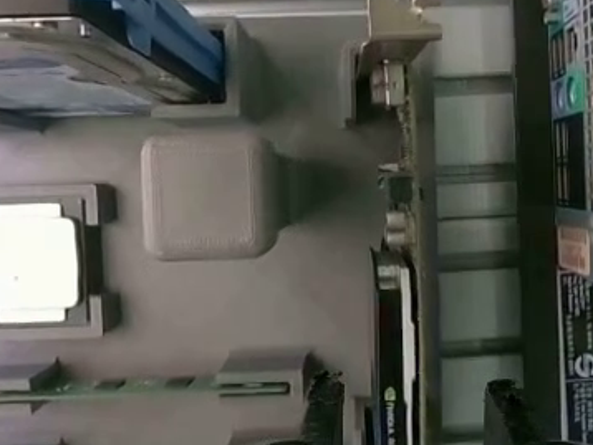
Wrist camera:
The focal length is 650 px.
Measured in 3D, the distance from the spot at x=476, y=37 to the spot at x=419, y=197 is 4.4 inches.
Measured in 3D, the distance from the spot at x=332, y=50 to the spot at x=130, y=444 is 7.7 inches.
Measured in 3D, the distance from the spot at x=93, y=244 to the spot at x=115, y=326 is 1.5 inches.
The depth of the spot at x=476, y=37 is 11.1 inches.
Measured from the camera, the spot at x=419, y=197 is 8.2 inches away.
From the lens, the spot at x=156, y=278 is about 11.8 inches away.
